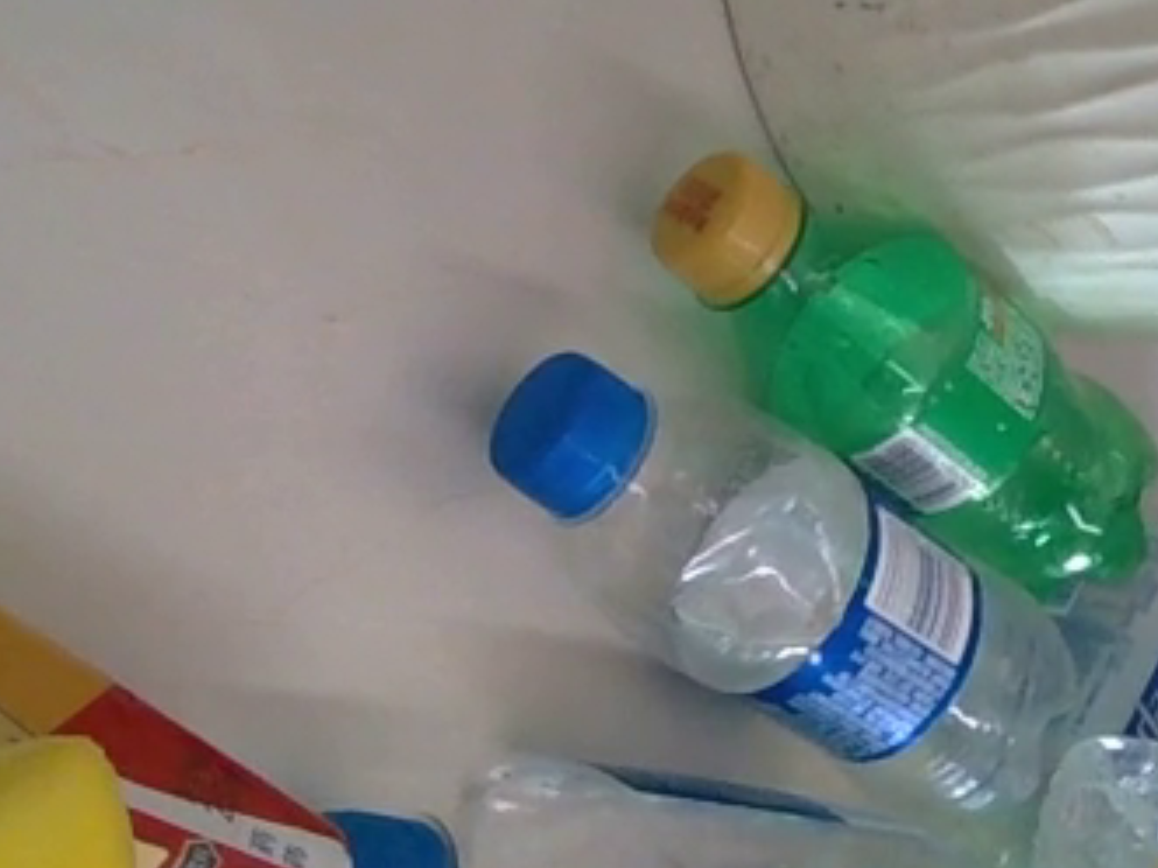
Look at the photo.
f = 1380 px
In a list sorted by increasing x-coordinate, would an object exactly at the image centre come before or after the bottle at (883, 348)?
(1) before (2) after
1
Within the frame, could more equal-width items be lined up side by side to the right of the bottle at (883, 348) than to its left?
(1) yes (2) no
2
